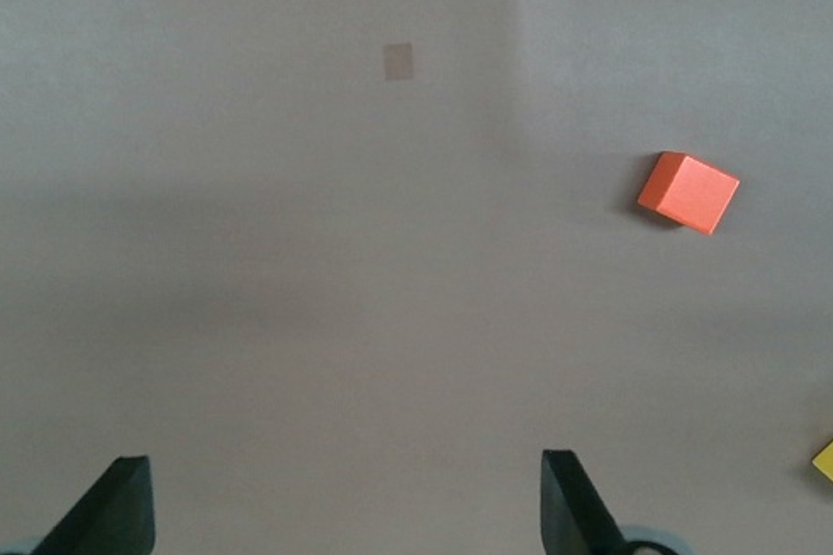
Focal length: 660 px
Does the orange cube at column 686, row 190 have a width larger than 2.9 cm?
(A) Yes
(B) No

A

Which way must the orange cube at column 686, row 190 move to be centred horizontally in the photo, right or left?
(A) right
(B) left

B

